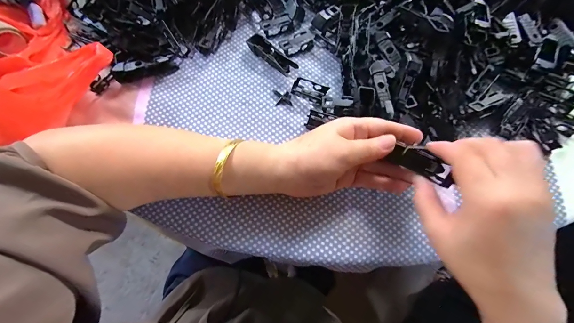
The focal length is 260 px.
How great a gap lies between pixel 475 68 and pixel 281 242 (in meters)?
0.27

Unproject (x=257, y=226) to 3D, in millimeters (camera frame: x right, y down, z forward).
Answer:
(-29, 62, 254)

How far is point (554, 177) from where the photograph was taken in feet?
0.89

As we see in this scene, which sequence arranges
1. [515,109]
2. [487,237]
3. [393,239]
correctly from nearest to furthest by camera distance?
[487,237]
[393,239]
[515,109]

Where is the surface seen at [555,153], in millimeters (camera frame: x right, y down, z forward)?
(280, -9, 277)

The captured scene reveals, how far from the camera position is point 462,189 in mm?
186

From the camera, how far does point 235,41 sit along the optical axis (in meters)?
0.32

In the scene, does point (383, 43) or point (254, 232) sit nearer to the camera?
point (254, 232)

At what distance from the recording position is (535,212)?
6.62 inches

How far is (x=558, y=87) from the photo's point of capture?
0.28 m

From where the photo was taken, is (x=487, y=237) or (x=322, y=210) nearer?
(x=487, y=237)

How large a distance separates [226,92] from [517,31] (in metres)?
0.32

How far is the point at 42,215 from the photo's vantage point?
182mm

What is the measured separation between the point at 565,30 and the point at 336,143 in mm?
298

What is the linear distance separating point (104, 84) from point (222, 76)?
13.0 centimetres

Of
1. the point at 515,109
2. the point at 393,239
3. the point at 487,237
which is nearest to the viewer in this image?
the point at 487,237

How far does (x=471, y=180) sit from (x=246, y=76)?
0.791 ft

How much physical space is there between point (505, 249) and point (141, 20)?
0.39m

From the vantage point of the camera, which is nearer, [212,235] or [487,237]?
[487,237]

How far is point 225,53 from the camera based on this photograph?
1.031 feet

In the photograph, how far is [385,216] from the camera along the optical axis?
257mm

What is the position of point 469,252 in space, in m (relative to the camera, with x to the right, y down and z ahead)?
(0.123, 0.061, 0.178)

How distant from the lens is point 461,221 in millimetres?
184
